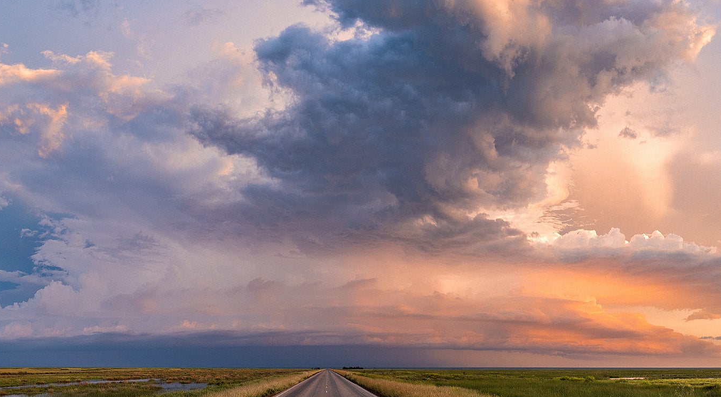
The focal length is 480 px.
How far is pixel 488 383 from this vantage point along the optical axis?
57.0 meters

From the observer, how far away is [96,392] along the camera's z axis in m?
49.7

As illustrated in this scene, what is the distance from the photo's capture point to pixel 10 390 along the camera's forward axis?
5728 cm

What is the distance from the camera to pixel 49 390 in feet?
186

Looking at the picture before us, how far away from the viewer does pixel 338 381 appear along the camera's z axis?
65.4m

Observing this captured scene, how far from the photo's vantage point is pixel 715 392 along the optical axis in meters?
40.8

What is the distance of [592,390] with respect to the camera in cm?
4013

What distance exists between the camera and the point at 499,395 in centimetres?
3536
